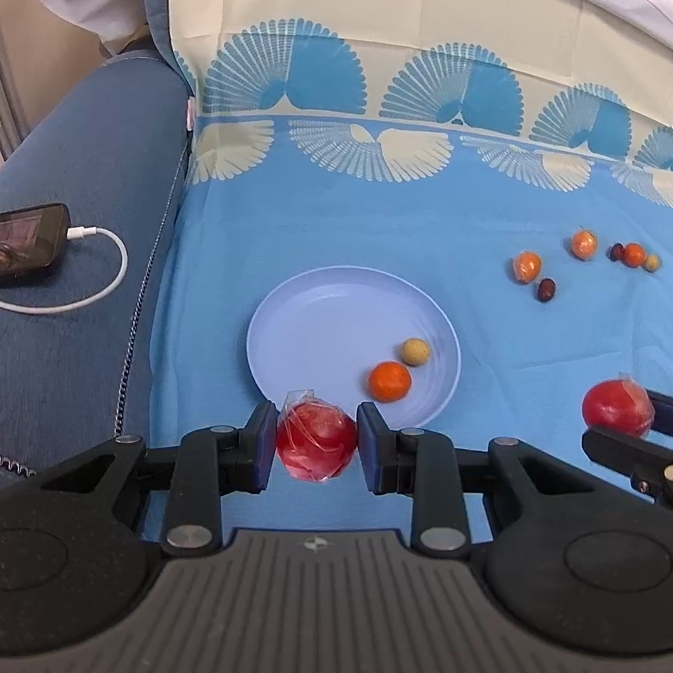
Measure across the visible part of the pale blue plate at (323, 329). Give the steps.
Real size ~ 20.2 cm
Opposite edges: (249, 325), (461, 362)
Apparent size = sqrt((461 - 249)**2 + (362 - 325)**2) = 215 px
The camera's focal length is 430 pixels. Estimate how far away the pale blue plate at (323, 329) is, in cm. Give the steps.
Depth = focal length * real size / apparent size = 430 * 20.2 / 215 = 40.4 cm
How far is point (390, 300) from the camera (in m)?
0.45
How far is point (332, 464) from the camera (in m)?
0.13
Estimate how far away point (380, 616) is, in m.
0.04
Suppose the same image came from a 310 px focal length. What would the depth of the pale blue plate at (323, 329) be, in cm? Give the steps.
Depth = focal length * real size / apparent size = 310 * 20.2 / 215 = 29.1 cm
